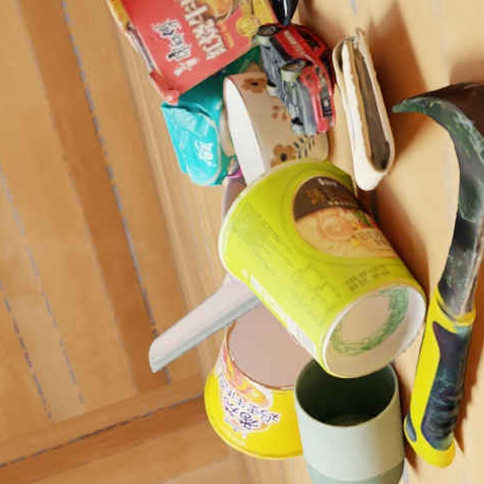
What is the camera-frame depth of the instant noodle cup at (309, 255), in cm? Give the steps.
Edge pixels: (249, 185), (409, 346)
Physical size across the view ≈ 15.4 cm
Apparent size = √((409 - 249)² + (346 - 185)²) = 227 px
Focal length ≈ 930 px
Depth = focal length × physical size / apparent size = 930 × 15.4 / 227 = 63.1 cm
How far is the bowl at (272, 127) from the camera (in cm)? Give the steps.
Edge pixels: (252, 70), (282, 164)
Physical size across the view ≈ 7.8 cm
Apparent size = √((282 - 252)² + (164 - 70)²) = 99 px
Depth = focal length × physical size / apparent size = 930 × 7.8 / 99 = 73.3 cm
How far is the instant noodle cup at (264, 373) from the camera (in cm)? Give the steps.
Edge pixels: (258, 306), (257, 458)
Physical size across the view ≈ 15.1 cm
Apparent size = √((258 - 257)² + (458 - 306)²) = 152 px
Depth = focal length × physical size / apparent size = 930 × 15.1 / 152 = 92.4 cm
